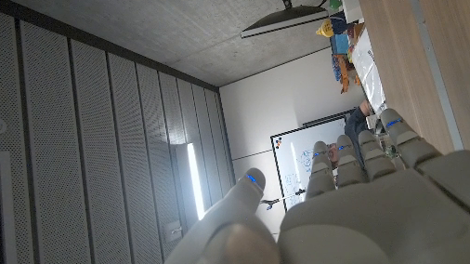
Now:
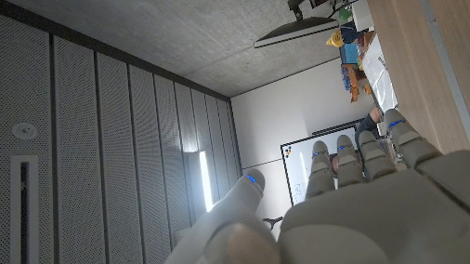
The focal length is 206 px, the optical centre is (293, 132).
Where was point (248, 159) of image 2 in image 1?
[238, 150]
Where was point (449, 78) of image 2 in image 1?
[437, 84]
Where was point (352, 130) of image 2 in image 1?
[342, 121]
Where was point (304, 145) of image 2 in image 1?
[294, 136]
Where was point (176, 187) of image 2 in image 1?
[163, 180]
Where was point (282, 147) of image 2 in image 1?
[273, 138]
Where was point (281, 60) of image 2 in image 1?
[271, 49]
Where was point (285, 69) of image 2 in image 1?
[275, 58]
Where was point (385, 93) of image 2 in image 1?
[373, 88]
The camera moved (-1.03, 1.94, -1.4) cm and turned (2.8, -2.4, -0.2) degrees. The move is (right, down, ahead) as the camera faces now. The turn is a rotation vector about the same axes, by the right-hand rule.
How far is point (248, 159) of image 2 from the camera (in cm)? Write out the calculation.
Match in image 1: (238, 150)
Lens distortion: small
With the camera's turn undone = (238, 150) rotated by (-2.8, 2.4, 0.2) degrees = (247, 160)
Disparity in x = 247 - 248 = -1 px, too small to triangulate
Depth by eye ~ 258.3 cm
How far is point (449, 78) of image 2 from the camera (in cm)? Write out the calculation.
Match in image 1: (437, 84)
Lens distortion: small, but non-square pixels can throw off triangulation
Depth by eye ~ 23.4 cm
